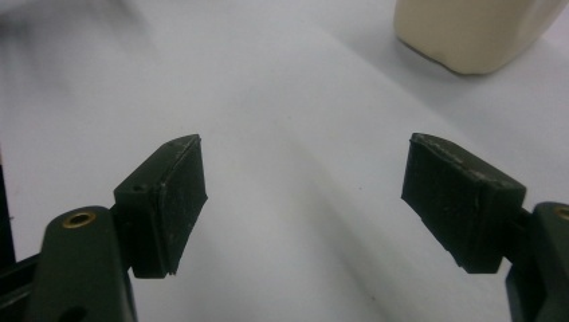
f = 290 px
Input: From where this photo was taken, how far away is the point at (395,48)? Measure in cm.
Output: I'd say 21.6 centimetres.
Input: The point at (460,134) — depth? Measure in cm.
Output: I'd estimate 17.0 centimetres.
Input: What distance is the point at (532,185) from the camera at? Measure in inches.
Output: Roughly 5.9 inches.
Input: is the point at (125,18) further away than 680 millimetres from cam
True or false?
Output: False.
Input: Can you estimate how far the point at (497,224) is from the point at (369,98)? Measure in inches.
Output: Estimated: 5.3 inches.
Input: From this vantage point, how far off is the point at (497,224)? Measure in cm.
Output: 7.3 centimetres.
